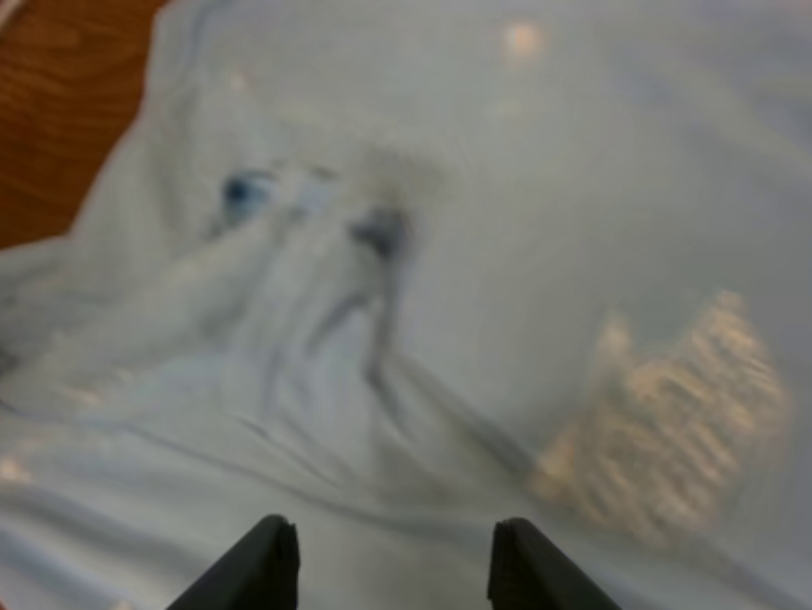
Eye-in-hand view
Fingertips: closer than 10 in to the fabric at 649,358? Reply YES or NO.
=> YES
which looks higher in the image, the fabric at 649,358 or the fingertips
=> the fabric at 649,358
